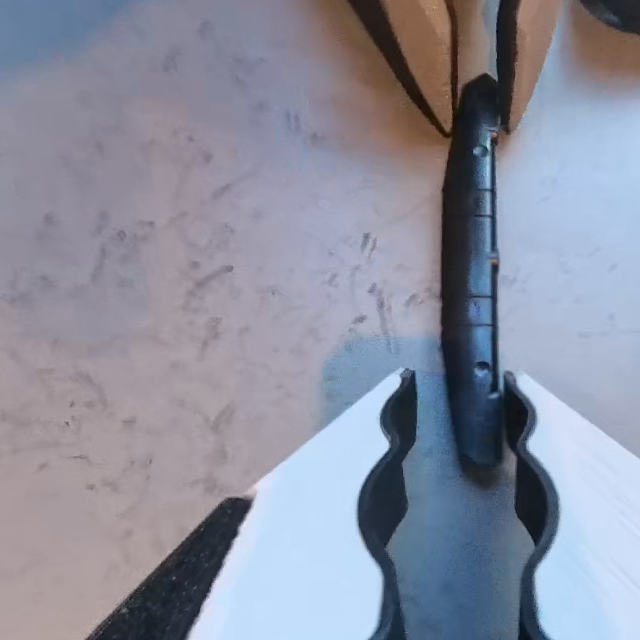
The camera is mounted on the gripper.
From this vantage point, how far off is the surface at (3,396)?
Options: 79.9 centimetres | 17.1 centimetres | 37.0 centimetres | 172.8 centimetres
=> 17.1 centimetres
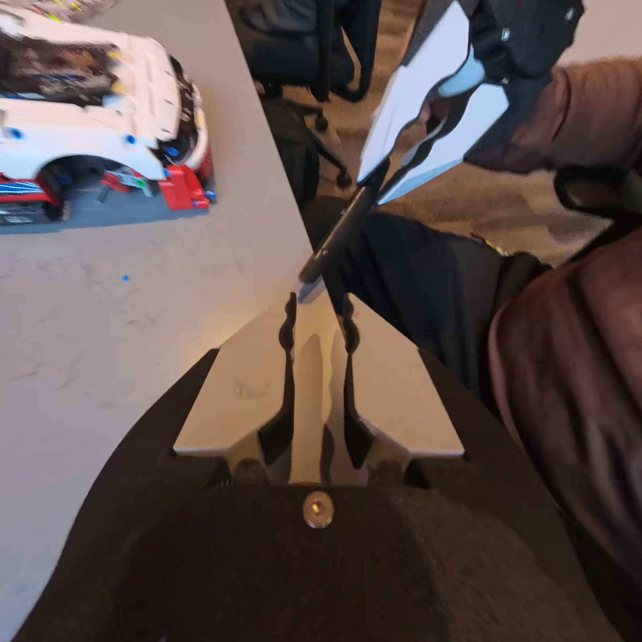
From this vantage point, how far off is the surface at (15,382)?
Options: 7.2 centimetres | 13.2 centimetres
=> 13.2 centimetres
